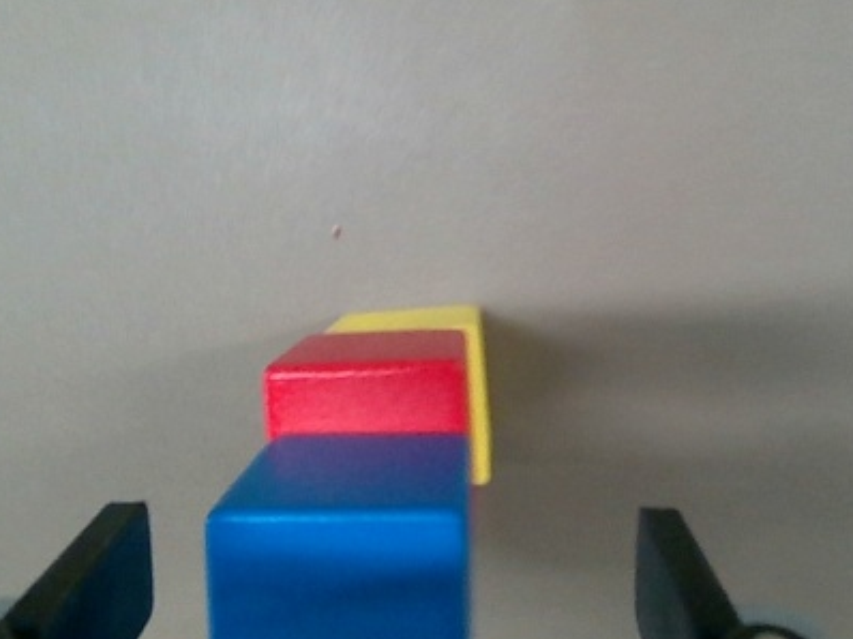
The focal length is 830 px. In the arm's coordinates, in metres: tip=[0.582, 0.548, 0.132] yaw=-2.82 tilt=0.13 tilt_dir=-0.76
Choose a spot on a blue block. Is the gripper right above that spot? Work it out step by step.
Blue block: pixel (335, 541)
Spot straight below the gripper: (403, 530)
Gap right in the picture ≈ -0.011 m
Gap up in the picture ≈ 0.002 m
Picture right, in the arm's axes = (cos(yaw), sin(yaw)) = (cos(-2.82), sin(-2.82)) = (-0.949, -0.316)
Picture up, in the arm's axes = (-sin(yaw), cos(yaw)) = (0.316, -0.949)
Move = gap right * picture right + gap up * picture up = -0.011 * (-0.949, -0.316) + 0.002 * (0.316, -0.949) = (0.011, 0.002) m
New position = tip + move = (0.582, 0.548) + (0.011, 0.002) = (0.593, 0.550) m
Length of the move = sqrt(0.011^2 + 0.002^2) = 0.011 m
Lined up (within 0.02 m)? 0.011 < 0.02, so yes
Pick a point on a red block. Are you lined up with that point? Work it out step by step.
Red block: pixel (339, 380)
Spot straight below the gripper: (403, 530)
Gap right in the picture ≈ -0.020 m
Gap up in the picture ≈ 0.022 m
Picture right, in the arm's axes = (cos(yaw), sin(yaw)) = (cos(-2.82), sin(-2.82)) = (-0.949, -0.316)
Picture up, in the arm's axes = (-sin(yaw), cos(yaw)) = (0.316, -0.949)
Move = gap right * picture right + gap up * picture up = -0.020 * (-0.949, -0.316) + 0.022 * (0.316, -0.949) = (0.026, -0.015) m
New position = tip + move = (0.582, 0.548) + (0.026, -0.015) = (0.608, 0.533) m
Length of the move = sqrt(0.026^2 + (-0.015)^2) = 0.030 m
Lined up (within 0.02 m)? 0.030 >= 0.02, so no
